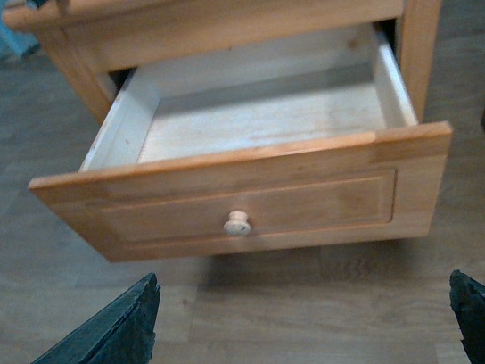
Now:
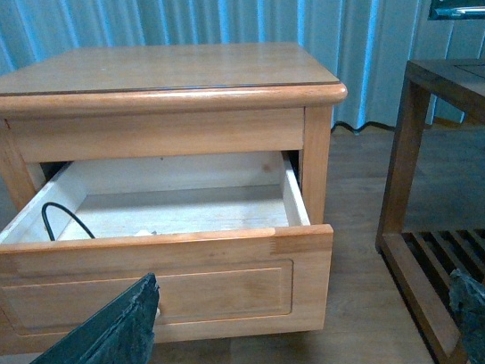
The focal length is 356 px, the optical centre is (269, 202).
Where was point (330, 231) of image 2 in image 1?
[445, 132]
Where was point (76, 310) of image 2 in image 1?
[170, 226]
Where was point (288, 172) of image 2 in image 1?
[382, 49]
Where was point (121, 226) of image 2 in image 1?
[199, 130]
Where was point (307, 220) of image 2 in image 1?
[409, 114]
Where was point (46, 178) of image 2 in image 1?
[117, 87]
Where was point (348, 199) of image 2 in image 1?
[447, 66]
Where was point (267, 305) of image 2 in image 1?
[363, 215]
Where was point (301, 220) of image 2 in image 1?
[403, 115]
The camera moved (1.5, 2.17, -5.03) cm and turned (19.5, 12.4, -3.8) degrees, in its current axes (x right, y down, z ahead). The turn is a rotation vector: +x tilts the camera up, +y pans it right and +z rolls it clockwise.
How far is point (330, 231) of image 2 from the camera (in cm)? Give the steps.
Same point in image 1: (445, 132)
Lens distortion: small
Without the rotation = (445, 132) rotated by (-19.5, -12.4, 3.8) degrees = (356, 264)
Shift in y = 264 - 231 = 33 px
Pixels from centre = 264 - 202 = 62 px
Depth = (focal length * move down - pixels from centre * move ahead) / shift = (356 * 2.17 - 62 * (-5.03)) / 33 = (772.52 - (-311.86)) / 33 = 1084.38 / 33 = 32.9 cm
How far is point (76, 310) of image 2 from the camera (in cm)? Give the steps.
Same point in image 1: (170, 226)
Lens distortion: small
Without the rotation = (170, 226) rotated by (-19.5, -12.4, 3.8) degrees = (60, 354)
Shift in y = 354 - 310 = 44 px
Pixels from centre = 354 - 202 = 152 px
Depth = (focal length * move down - pixels from centre * move ahead) / shift = (356 * 2.17 - 152 * (-5.03)) / 44 = (772.52 - (-764.56)) / 44 = 1537.08 / 44 = 34.9 cm
